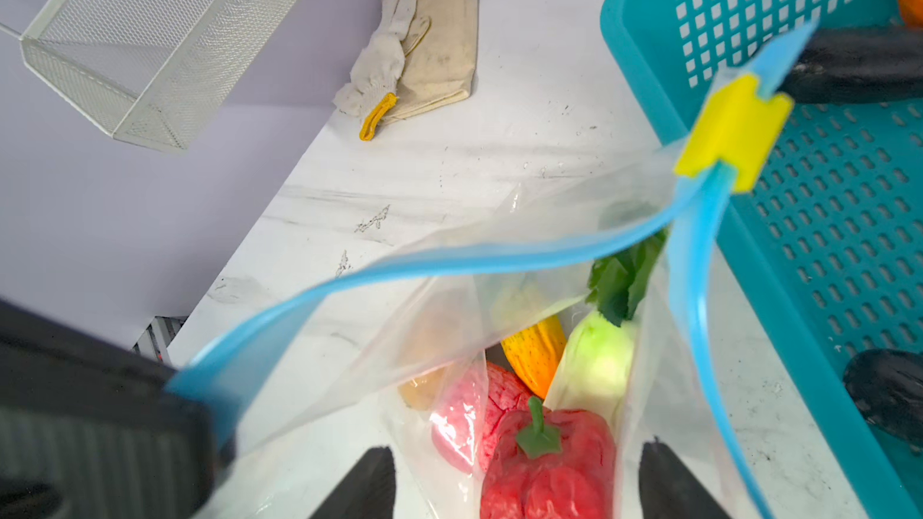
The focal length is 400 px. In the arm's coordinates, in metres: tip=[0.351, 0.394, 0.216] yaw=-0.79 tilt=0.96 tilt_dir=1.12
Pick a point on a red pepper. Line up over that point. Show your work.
Red pepper: pixel (547, 508)
Going straight down, the gripper lands at: (598, 447)
Gap right in the image ~ -0.016 m
Gap up in the image ~ -0.019 m
Image right, in the arm's axes = (cos(yaw), sin(yaw)) = (cos(-0.79), sin(-0.79)) = (0.704, -0.710)
Image up, in the arm's axes = (-sin(yaw), cos(yaw)) = (0.710, 0.704)
Move = gap right * image right + gap up * image up = -0.016 * (0.704, -0.710) + (-0.019) * (0.710, 0.704) = (-0.025, -0.002) m
Goal = tip + move = (0.351, 0.394) + (-0.025, -0.002) = (0.326, 0.392) m
Distance to move = sqrt((-0.025)**2 + (-0.002)**2) = 0.025 m
Lined up to begin with (within 0.02 m)? 0.025 >= 0.02, so no
